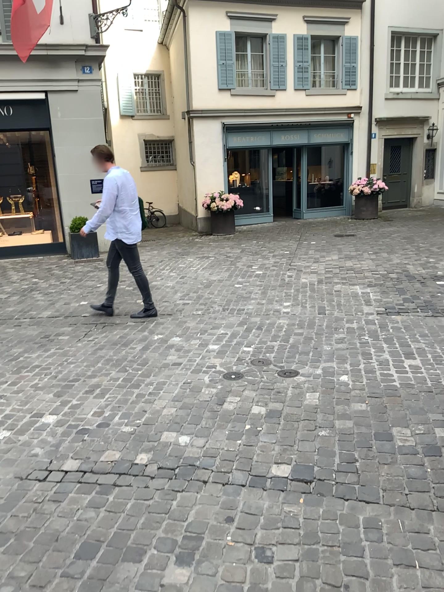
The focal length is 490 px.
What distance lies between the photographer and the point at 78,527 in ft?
7.41

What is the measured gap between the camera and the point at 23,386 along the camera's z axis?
3.79m

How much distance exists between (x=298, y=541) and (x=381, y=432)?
1.03 meters

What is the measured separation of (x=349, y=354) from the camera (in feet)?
13.3

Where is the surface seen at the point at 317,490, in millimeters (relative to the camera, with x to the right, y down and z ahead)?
(477, 999, 2455)

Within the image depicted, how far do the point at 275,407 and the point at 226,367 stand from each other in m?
0.76

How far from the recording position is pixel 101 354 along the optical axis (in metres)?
4.35

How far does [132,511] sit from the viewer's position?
236cm

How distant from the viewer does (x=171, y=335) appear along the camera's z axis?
4758mm

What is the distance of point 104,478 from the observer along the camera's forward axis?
2.63 metres

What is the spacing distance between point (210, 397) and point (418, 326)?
2.30m

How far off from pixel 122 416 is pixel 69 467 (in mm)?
571

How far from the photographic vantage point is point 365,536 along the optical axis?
6.98 ft

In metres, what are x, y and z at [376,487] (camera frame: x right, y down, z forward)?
(0.77, 0.98, 2.44)

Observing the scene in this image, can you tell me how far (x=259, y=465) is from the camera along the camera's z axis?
8.79 ft

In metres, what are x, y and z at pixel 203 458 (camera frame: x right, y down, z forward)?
(-0.10, 0.94, 2.77)

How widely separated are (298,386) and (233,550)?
1598mm
